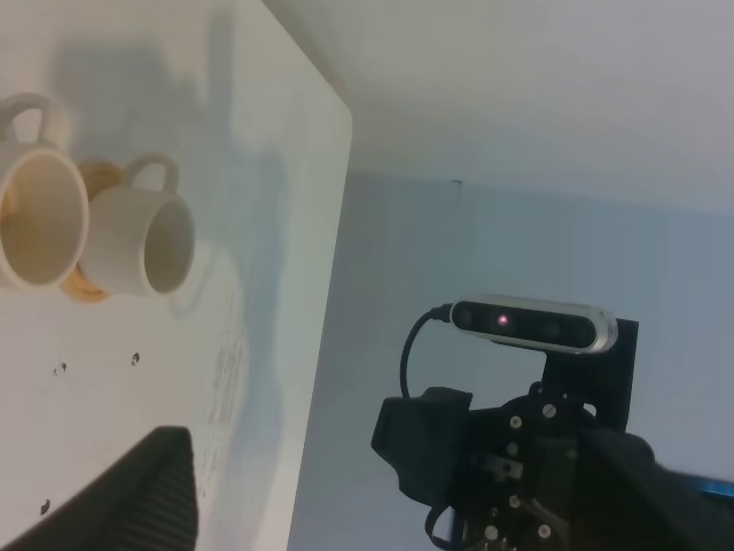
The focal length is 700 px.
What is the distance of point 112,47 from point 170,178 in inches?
3.64

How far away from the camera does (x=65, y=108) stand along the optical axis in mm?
345

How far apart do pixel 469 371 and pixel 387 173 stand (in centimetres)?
29.9

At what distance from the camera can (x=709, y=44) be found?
0.556 metres

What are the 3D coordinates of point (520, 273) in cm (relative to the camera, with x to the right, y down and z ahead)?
(21.0, 0.3, 96.0)

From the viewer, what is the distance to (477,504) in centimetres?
29.9

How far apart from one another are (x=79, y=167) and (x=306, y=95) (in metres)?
0.334

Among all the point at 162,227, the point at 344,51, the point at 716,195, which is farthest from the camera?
the point at 716,195

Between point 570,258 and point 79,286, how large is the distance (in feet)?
2.367

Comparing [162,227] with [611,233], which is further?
[611,233]

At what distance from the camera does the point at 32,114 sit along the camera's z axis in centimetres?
32.3

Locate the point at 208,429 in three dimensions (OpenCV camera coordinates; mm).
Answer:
(-120, 120, 531)

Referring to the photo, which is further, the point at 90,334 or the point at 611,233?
the point at 611,233

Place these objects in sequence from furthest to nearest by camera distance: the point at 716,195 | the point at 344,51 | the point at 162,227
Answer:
the point at 716,195 → the point at 344,51 → the point at 162,227

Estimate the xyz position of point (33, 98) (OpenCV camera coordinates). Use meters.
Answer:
(-0.151, -0.079, 0.320)

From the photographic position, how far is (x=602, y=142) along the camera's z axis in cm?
76.4

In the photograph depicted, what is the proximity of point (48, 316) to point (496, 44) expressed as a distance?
43.7 centimetres

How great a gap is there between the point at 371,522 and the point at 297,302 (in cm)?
41.3

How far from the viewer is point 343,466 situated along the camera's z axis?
0.974 meters

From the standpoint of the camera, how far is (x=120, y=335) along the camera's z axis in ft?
1.359

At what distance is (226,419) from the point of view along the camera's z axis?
0.560 m

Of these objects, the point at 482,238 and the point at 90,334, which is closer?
the point at 90,334

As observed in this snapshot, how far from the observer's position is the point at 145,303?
1.427 ft
